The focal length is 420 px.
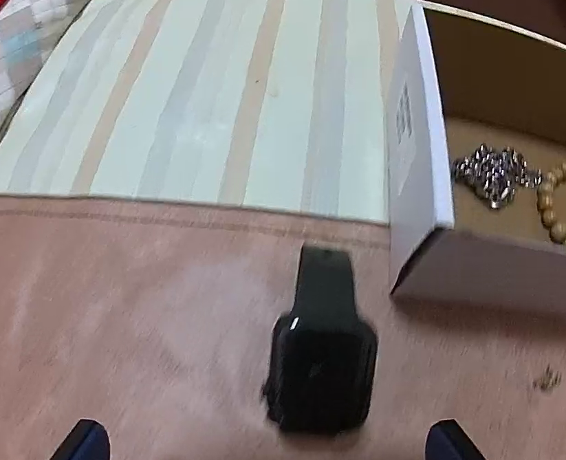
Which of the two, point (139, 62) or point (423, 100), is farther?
point (139, 62)

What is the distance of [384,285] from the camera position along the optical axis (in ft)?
0.606

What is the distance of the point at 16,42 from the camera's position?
23.5 cm

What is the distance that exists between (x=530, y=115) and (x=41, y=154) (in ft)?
0.946

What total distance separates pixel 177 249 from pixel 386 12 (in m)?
0.229

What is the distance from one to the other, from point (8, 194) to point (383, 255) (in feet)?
0.683

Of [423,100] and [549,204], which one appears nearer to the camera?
[423,100]

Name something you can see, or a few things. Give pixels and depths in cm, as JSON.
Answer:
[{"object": "white cardboard box", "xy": [558, 278], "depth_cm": 13.7}, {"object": "black smartwatch", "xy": [321, 364], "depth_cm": 12.4}]

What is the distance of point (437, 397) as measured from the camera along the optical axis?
162 millimetres

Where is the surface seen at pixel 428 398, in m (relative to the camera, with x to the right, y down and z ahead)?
(0.063, 0.070, 0.162)

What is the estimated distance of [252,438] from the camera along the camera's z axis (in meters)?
0.154

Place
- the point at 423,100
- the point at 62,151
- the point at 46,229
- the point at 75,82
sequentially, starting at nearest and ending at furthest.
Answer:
1. the point at 423,100
2. the point at 46,229
3. the point at 62,151
4. the point at 75,82

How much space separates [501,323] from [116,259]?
0.185m

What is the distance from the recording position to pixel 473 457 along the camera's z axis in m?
0.082

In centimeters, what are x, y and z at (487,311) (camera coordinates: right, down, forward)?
(9.6, 3.5, 17.9)

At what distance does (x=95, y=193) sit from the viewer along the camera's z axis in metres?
0.206

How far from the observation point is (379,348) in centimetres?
17.2

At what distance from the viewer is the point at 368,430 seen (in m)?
0.156
